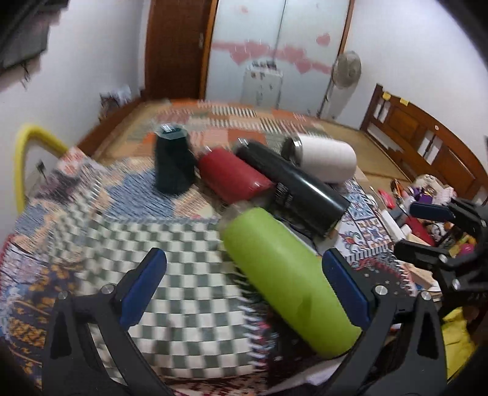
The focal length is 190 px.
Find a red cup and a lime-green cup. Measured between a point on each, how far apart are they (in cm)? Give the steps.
Red cup: pixel (233, 176), depth ≈ 23.3 cm
Lime-green cup: pixel (287, 274), depth ≈ 14.2 cm
Difference across the image ≈ 10.1 cm
Depth difference = 23.3 - 14.2 = 9.1 cm
Straight-line distance = √(difference across the image² + depth difference²) = √(10.1² + 9.1²) = 13.6 cm
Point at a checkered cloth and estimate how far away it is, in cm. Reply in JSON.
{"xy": [171, 262], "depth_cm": 18.9}
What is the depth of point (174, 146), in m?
0.23
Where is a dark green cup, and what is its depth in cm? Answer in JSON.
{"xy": [174, 164], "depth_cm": 24.4}
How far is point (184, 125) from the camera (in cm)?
86.3
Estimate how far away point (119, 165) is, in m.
0.30
